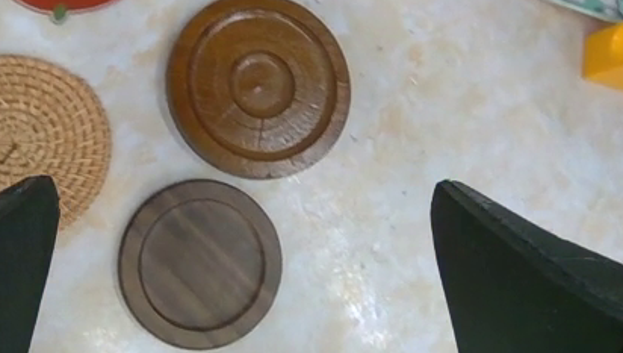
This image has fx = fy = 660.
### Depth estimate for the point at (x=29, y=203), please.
about 12.6 centimetres

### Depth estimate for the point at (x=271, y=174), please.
about 37.0 centimetres

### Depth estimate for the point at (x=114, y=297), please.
about 34.0 centimetres

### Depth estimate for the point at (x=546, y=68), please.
about 46.3 centimetres

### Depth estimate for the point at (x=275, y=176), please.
about 37.2 centimetres

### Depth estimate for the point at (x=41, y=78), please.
about 33.1 centimetres

